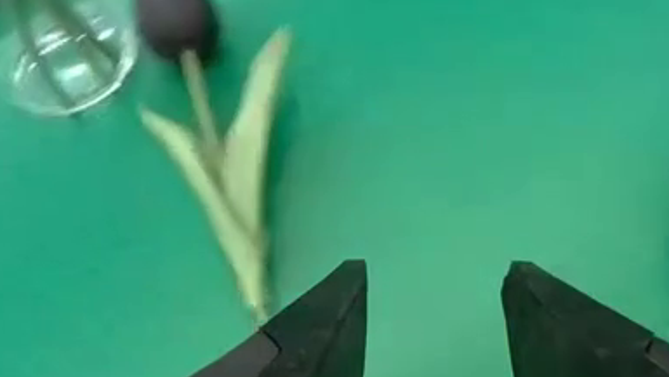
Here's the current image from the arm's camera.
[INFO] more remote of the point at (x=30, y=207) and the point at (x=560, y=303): The point at (x=30, y=207)
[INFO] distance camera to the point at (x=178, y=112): 9.7 inches
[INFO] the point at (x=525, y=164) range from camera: 8.9 inches
